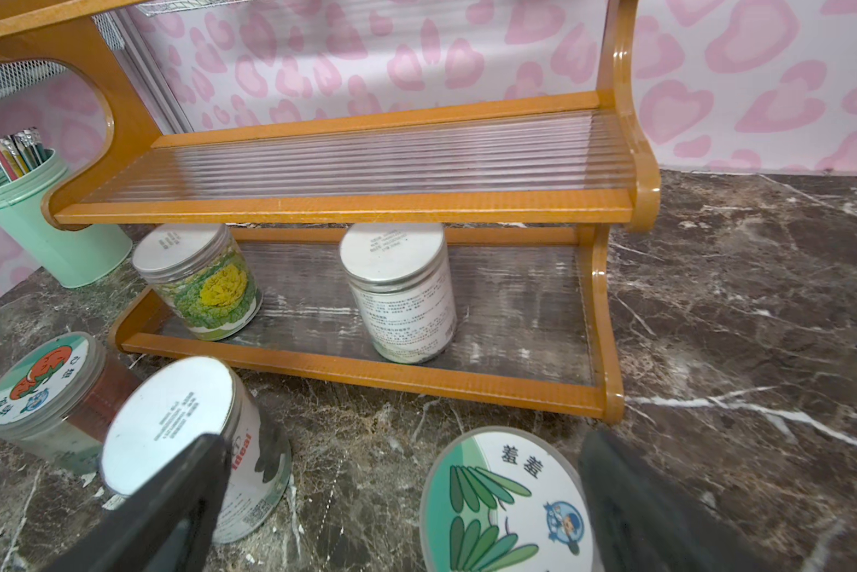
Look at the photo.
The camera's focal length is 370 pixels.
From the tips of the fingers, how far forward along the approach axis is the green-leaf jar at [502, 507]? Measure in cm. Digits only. 4.6
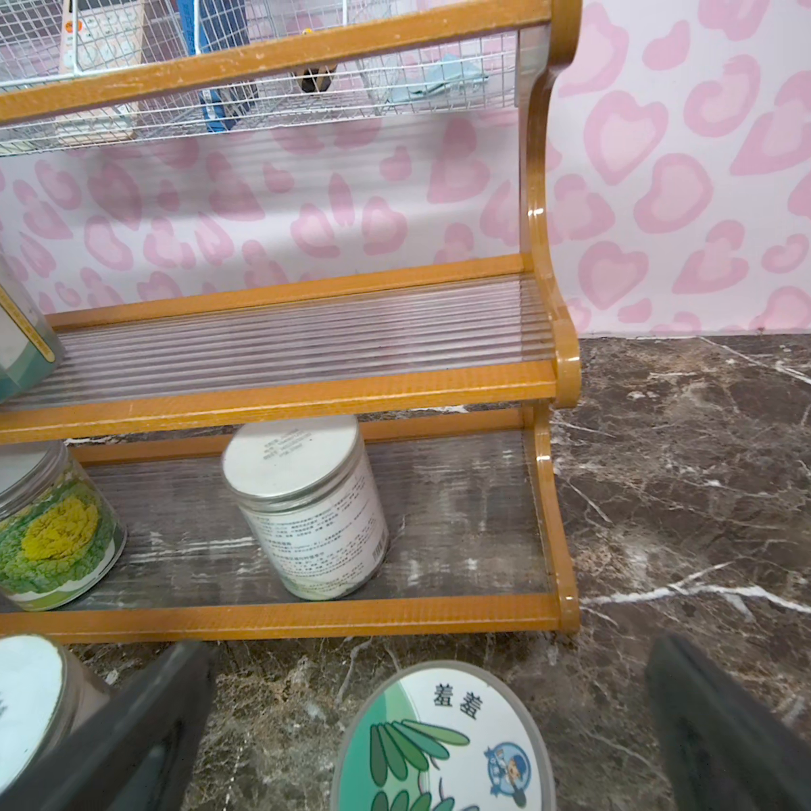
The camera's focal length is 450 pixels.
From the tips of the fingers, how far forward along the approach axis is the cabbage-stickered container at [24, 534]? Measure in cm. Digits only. 17.0
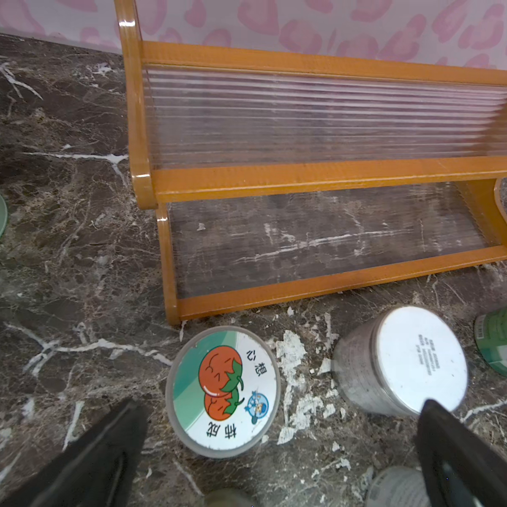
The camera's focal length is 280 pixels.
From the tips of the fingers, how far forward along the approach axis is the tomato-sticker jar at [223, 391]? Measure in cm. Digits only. 7.8
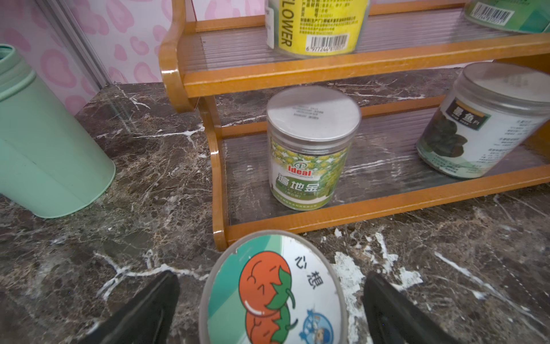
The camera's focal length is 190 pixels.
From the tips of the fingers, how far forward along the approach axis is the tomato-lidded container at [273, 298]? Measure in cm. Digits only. 0.5
